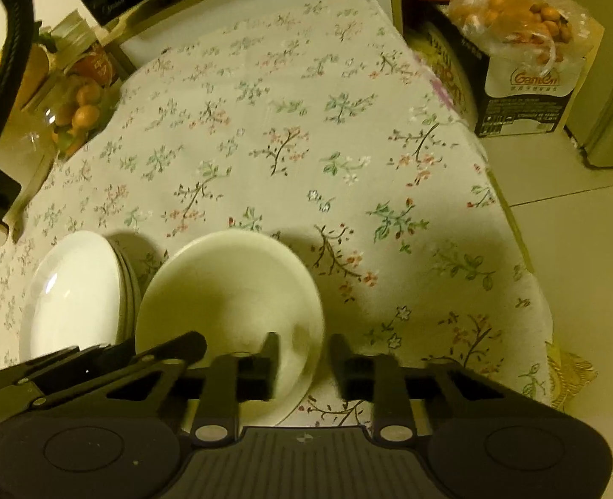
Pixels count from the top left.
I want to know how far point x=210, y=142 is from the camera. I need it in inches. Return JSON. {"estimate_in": 11.7}
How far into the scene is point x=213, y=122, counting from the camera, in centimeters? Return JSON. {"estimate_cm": 30.8}
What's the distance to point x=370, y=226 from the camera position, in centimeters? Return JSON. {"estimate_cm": 22.1}
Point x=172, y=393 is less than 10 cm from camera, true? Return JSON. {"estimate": true}
